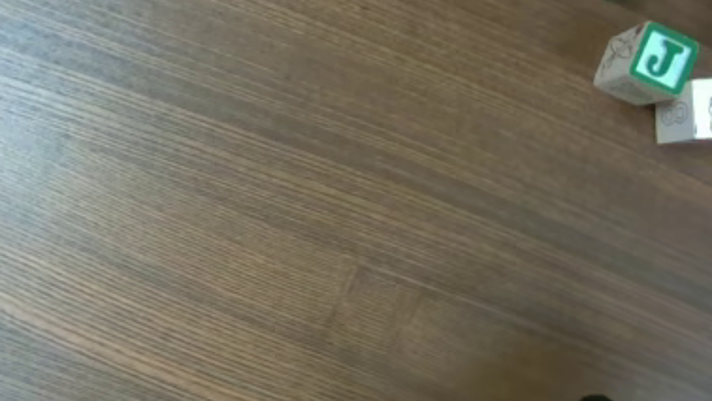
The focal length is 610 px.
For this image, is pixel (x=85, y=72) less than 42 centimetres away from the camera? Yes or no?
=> yes
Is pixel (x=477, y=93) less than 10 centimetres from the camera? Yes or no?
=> no
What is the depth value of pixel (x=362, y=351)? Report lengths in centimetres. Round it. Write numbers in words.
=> thirty-three centimetres
